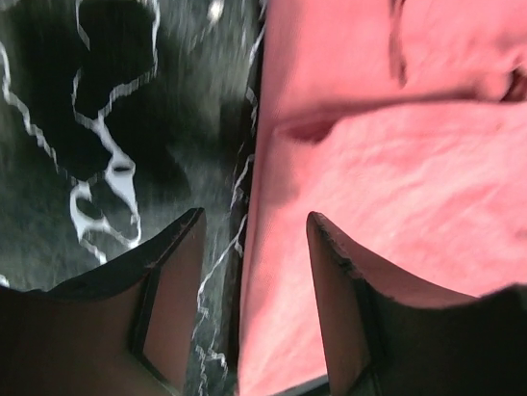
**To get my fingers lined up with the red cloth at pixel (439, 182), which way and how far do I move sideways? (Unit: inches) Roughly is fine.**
right by 4 in

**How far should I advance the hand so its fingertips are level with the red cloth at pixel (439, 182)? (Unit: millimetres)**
54 mm

